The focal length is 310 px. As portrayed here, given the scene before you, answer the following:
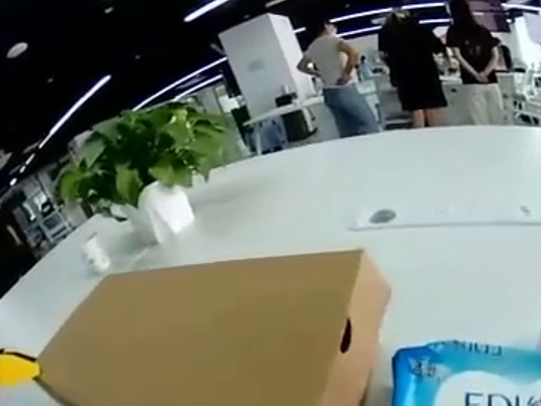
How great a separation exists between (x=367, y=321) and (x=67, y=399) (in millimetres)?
205

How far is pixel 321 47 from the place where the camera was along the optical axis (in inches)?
98.56

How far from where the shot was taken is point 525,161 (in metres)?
0.465

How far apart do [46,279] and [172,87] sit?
618.3cm

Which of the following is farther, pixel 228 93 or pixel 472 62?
pixel 228 93

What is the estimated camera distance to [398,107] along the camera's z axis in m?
2.742

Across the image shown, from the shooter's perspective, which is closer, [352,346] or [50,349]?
[352,346]

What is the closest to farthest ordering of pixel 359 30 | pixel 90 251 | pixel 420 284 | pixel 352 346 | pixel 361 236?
pixel 352 346, pixel 420 284, pixel 361 236, pixel 90 251, pixel 359 30

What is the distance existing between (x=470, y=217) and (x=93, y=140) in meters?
0.622

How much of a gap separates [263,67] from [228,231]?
5.361 m

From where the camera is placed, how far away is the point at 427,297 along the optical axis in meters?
0.256

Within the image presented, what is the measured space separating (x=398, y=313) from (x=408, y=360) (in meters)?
0.096

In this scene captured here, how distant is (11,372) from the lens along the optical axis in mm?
165

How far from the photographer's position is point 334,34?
2.470 meters

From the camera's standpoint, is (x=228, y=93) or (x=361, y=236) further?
(x=228, y=93)

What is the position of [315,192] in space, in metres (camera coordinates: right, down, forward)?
(0.086, -0.021, 0.598)

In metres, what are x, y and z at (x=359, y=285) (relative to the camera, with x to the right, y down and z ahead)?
(0.048, 0.043, 0.156)

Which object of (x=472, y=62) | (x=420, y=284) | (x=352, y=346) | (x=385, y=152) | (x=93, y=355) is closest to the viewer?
(x=352, y=346)

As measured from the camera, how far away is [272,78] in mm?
5317

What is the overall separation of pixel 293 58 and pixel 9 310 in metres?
5.611

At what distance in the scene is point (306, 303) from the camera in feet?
0.501

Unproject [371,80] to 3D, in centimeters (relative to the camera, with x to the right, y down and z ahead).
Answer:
(95.6, -126.3, 281.0)

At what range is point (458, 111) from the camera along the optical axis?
7.585 ft
